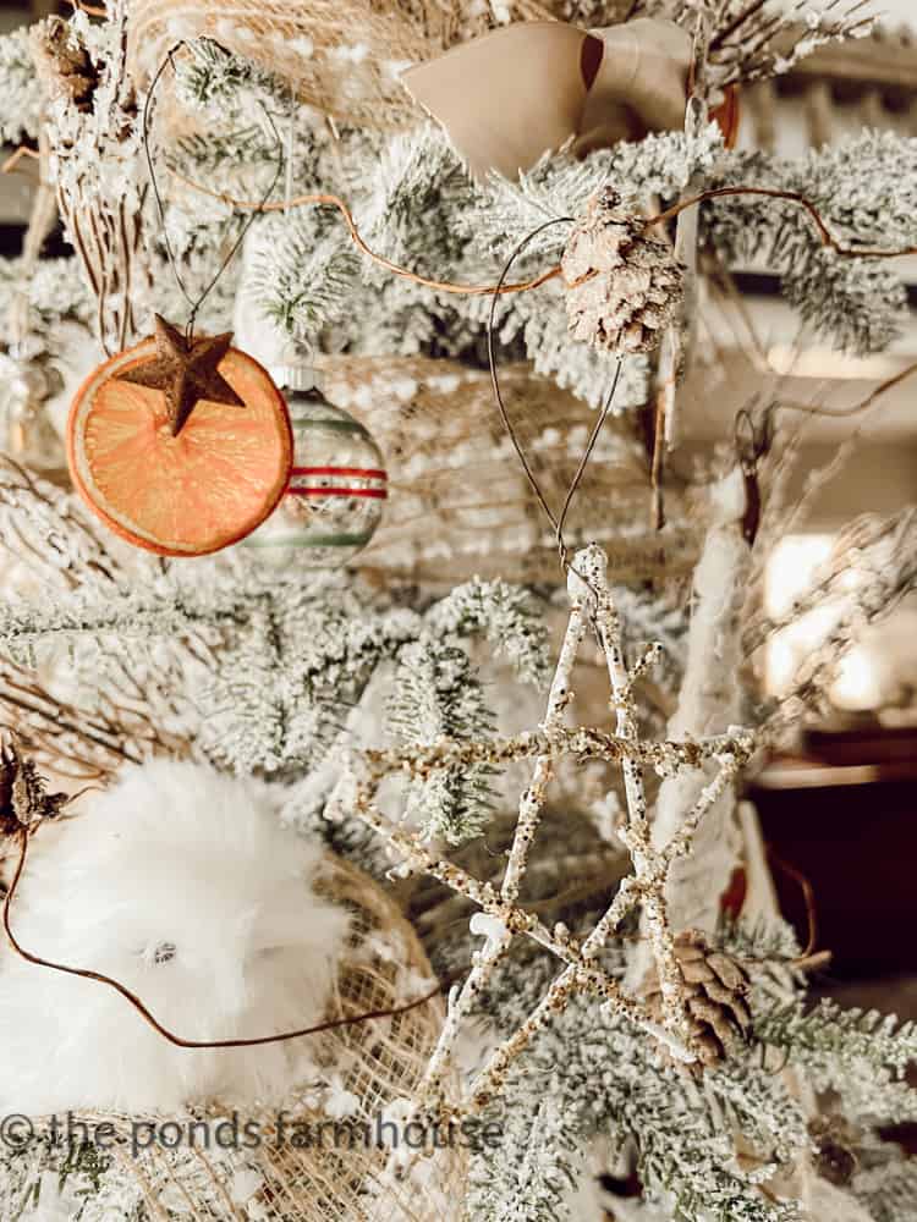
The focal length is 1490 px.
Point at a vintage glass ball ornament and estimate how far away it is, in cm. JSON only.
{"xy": [323, 482], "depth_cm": 51.9}
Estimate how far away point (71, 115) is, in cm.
52.2
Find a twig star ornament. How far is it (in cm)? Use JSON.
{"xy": [633, 834], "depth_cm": 46.5}
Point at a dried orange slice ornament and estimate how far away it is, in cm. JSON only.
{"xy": [180, 444], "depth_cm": 48.8}
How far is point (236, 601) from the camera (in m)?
0.56
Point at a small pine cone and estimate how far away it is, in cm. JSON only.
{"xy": [619, 279], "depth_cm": 43.9}
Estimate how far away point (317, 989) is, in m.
0.51
